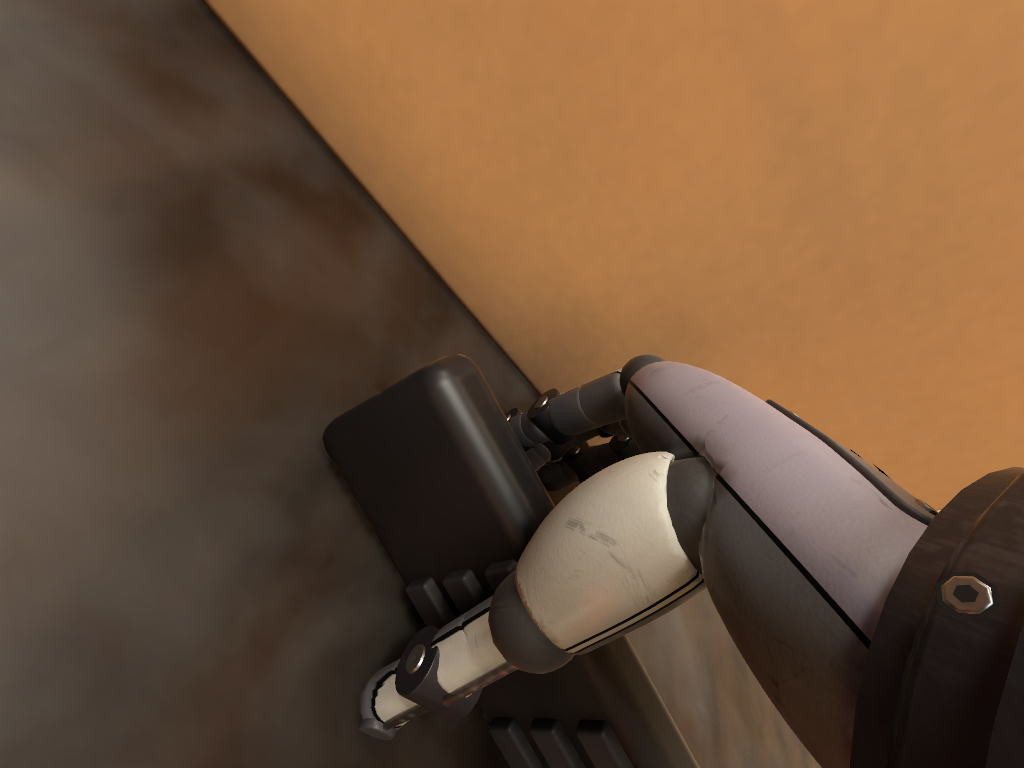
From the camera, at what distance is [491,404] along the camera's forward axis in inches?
4.31

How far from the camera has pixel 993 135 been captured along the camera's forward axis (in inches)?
4.94

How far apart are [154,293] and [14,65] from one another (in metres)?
0.057

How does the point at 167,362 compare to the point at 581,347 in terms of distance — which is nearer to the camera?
the point at 167,362

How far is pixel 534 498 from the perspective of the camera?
0.109 metres

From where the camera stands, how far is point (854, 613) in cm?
5.1

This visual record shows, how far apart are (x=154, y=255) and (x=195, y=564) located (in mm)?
72

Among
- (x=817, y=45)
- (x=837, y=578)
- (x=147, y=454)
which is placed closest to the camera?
(x=837, y=578)

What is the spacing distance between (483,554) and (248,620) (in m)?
0.051

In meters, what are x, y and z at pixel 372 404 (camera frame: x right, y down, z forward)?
(-0.033, 0.005, 0.114)

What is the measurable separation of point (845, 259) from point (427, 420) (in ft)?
0.469

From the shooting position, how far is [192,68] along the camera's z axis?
5.57 inches

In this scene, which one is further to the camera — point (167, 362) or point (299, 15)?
point (299, 15)

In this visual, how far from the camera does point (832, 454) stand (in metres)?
0.071

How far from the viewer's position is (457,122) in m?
0.156

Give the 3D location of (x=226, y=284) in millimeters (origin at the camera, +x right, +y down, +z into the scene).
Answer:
(-75, -26, 125)

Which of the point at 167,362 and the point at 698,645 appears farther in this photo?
the point at 698,645

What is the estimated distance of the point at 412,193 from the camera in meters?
0.175

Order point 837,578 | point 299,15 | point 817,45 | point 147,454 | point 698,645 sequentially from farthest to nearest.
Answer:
point 698,645 → point 299,15 → point 817,45 → point 147,454 → point 837,578

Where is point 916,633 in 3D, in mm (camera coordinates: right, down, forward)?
(36, 22, 43)

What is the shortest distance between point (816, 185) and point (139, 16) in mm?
201

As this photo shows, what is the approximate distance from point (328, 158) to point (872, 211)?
180mm

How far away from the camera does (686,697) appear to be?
0.227 meters
